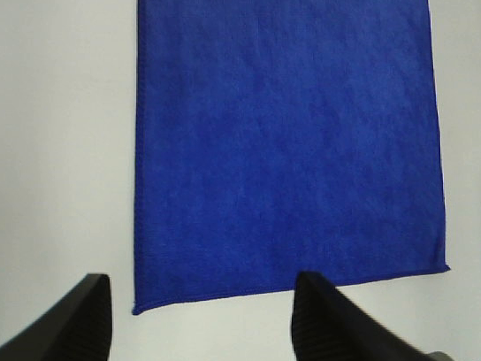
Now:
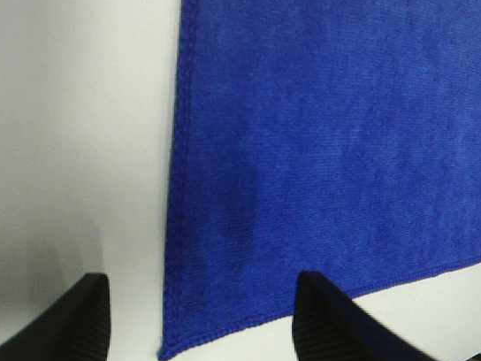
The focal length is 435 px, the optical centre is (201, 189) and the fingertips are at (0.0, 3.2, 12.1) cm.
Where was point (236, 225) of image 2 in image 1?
[173, 238]
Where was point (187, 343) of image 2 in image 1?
[148, 305]
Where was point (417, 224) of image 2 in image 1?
[301, 248]
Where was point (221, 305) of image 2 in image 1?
[168, 285]
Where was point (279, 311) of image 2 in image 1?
[207, 294]
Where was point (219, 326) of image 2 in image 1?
[167, 297]
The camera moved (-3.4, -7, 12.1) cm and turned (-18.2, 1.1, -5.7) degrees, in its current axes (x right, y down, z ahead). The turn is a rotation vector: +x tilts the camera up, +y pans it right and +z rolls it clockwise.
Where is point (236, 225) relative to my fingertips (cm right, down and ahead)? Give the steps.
Same point in image 1: (173, 238)
Lens distortion: small
Corrected for the turn = (173, 238) rotated by (18.2, -1.1, 5.7) degrees = (166, 95)
Shift in y = 95 − 225 = -130 px
Pixels from centre = 95 − 189 = -94 px
Depth = (focal length × move down − pixels from centre × move ahead) / shift = (435 × (-7) − (-94) × 12.1) / (-130) = (-3045 − (-1137.4)) / (-130) = -1907.6 / (-130) = 14.7 cm
Right of the camera = (x − centre x) × depth / focal length = (236 − 201) × 14.7 / 435 = 1.2 cm
Down from the camera = (y − centre y) × depth / focal length = (225 − 189) × 14.7 / 435 = 1.2 cm
Offset = (right, down, depth) − fingertips = (1.2, 1.2, 14.7) − (0.0, 3.2, 12.1) = (1.2, -2.0, 2.6) cm
Between the fingers? no
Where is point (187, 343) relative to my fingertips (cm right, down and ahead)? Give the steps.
Same point in image 1: (148, 305)
Lens distortion: small
Corrected for the turn = (148, 305) rotated by (18.2, -1.1, 5.7) degrees = (137, 158)
Shift in y = 158 − 343 = -185 px
Pixels from centre = 158 − 189 = -31 px
Depth = (focal length × move down − pixels from centre × move ahead) / shift = (435 × (-7) − (-31) × 12.1) / (-185) = (-3045 − (-375.1)) / (-185) = -2669.9 / (-185) = 14.4 cm
Right of the camera = (x − centre x) × depth / focal length = (187 − 201) × 14.4 / 435 = -0.5 cm
Down from the camera = (y − centre y) × depth / focal length = (343 − 189) × 14.4 / 435 = 5.1 cm
Offset = (right, down, depth) − fingertips = (-0.5, 5.1, 14.4) − (0.0, 3.2, 12.1) = (-0.5, 1.9, 2.3) cm
Between the fingers? no
